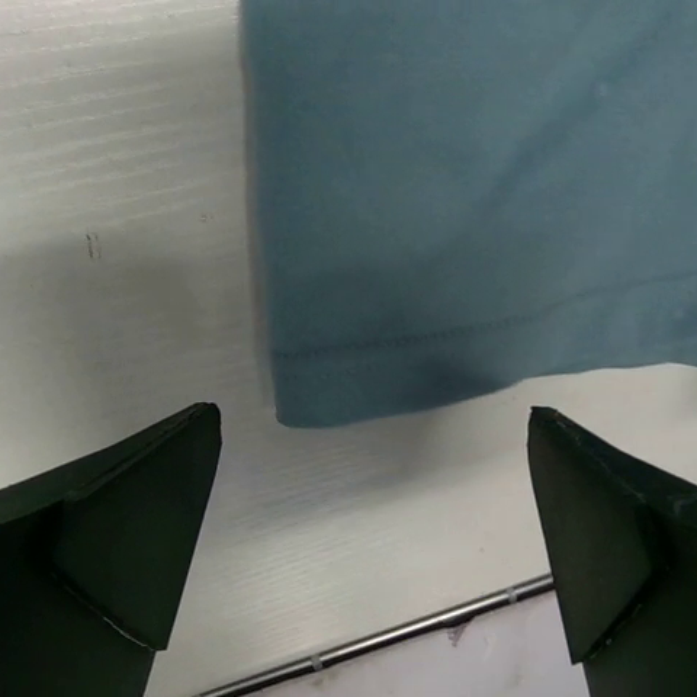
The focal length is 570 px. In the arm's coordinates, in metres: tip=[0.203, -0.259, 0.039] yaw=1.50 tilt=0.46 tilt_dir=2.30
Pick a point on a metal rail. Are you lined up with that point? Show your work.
Metal rail: pixel (373, 646)
Going straight down, the gripper lands at: (346, 369)
Gap right in the image ≈ 0.006 m
Gap up in the image ≈ -0.156 m
Image right, in the arm's axes = (cos(yaw), sin(yaw)) = (cos(1.50), sin(1.50)) = (0.071, 0.997)
Image up, in the arm's axes = (-sin(yaw), cos(yaw)) = (-0.997, 0.071)
Move = gap right × image right + gap up × image up = 0.006 × (0.071, 0.997) + (-0.156) × (-0.997, 0.071) = (0.156, -0.005) m
New position = tip + move = (0.203, -0.259) + (0.156, -0.005) = (0.359, -0.264) m
Length of the move = √(0.156² + (-0.005)²) = 0.156 m
Lined up (within 0.02 m)? 0.156 ≥ 0.02, so no
